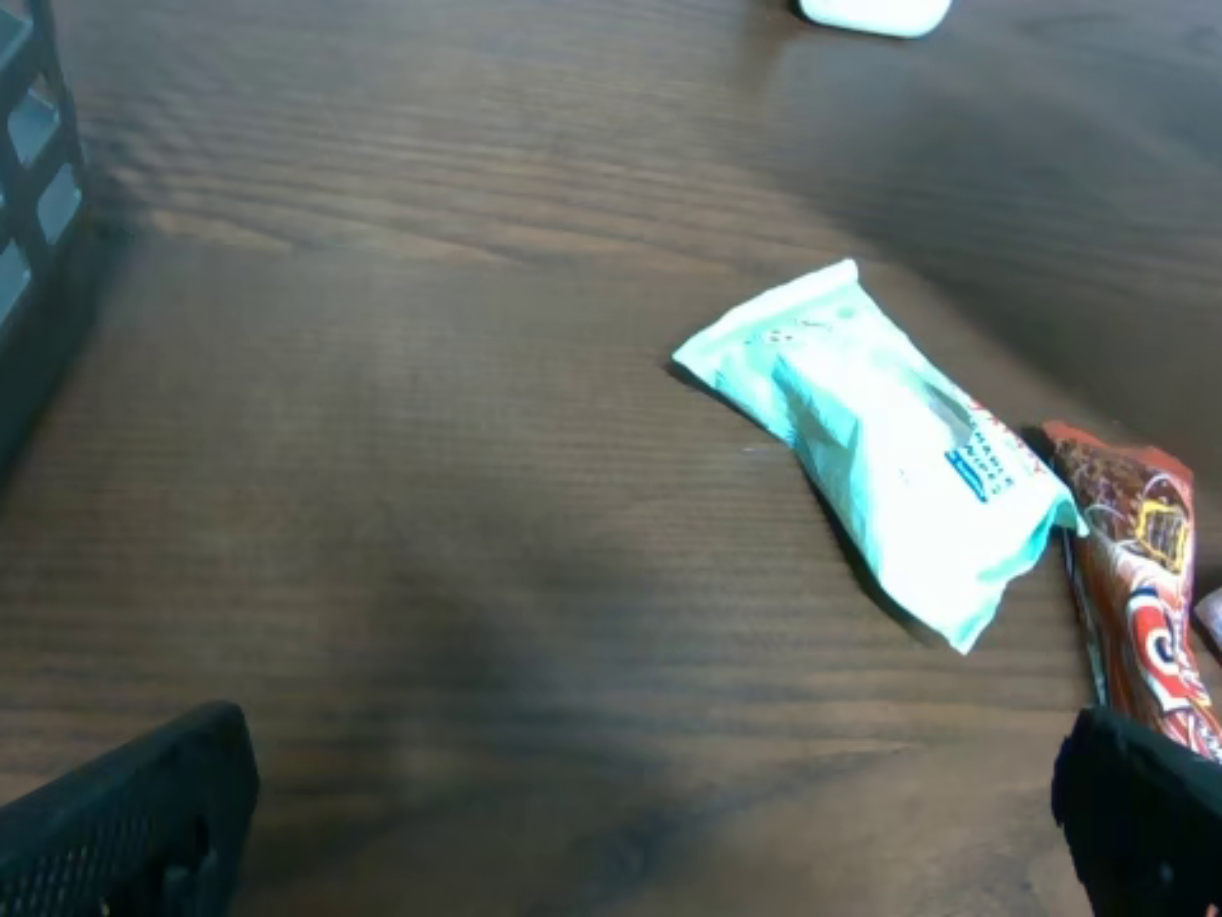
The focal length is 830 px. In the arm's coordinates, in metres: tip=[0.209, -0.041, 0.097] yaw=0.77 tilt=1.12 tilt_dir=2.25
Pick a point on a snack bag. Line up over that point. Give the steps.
Snack bag: at (1134, 482)
Spot straight below the gripper: (545, 908)
Error right in the image ≈ 0.169 m
Error up in the image ≈ 0.120 m
Image right, in the arm's axes = (cos(yaw), sin(yaw)) = (cos(0.77), sin(0.77)) = (0.718, 0.696)
Image up, in the arm's axes = (-sin(yaw), cos(yaw)) = (-0.696, 0.718)
Move = error right × image right + error up × image up = 0.169 × (0.718, 0.696) + 0.120 × (-0.696, 0.718) = (0.038, 0.204) m
Goal = tip + move = (0.209, -0.041) + (0.038, 0.204) = (0.247, 0.163) m
Distance to move = √(0.038² + 0.204²) = 0.208 m
Already lined up (within 0.02 m)? 0.208 ≥ 0.02, so no
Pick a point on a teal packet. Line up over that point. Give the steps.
Teal packet: at (953, 500)
Spot straight below the gripper: (545, 908)
Error right in the image ≈ 0.101 m
Error up in the image ≈ 0.100 m
Image right, in the arm's axes = (cos(yaw), sin(yaw)) = (cos(0.77), sin(0.77)) = (0.718, 0.696)
Image up, in the arm's axes = (-sin(yaw), cos(yaw)) = (-0.696, 0.718)
Move = error right × image right + error up × image up = 0.101 × (0.718, 0.696) + 0.100 × (-0.696, 0.718) = (0.003, 0.142) m
Goal = tip + move = (0.209, -0.041) + (0.003, 0.142) = (0.212, 0.101) m
Distance to move = √(0.003² + 0.142²) = 0.142 m
Already lined up (within 0.02 m)? 0.142 ≥ 0.02, so no
